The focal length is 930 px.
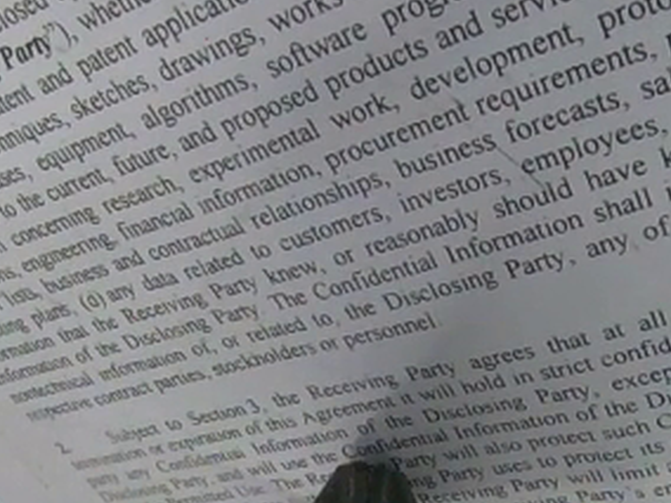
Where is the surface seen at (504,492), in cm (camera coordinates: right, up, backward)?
(2.6, -3.7, -13.8)

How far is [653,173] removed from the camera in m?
0.102

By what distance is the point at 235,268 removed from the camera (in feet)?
0.420

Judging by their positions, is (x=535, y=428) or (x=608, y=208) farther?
(x=535, y=428)

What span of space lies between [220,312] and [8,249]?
0.110 feet

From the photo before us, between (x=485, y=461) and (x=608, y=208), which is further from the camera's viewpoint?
(x=485, y=461)

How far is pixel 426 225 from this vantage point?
0.115m

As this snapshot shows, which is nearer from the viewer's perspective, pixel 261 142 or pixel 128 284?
pixel 261 142

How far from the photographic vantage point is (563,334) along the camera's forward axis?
0.386 feet

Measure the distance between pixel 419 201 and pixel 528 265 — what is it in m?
0.016

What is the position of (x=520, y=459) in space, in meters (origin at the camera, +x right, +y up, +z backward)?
(0.027, -0.031, -0.133)

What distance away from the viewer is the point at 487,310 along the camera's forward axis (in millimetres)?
119

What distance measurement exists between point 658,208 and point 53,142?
7.7 centimetres

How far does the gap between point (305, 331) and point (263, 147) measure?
0.029m

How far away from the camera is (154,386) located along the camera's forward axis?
0.147 metres

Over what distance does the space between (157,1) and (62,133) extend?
0.026 meters

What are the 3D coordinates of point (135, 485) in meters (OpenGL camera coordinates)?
(-0.036, -0.042, -0.165)

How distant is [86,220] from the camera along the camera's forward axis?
0.432 feet

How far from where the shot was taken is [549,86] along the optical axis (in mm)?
100

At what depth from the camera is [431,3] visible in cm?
9.9

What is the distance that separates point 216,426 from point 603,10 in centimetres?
8.8
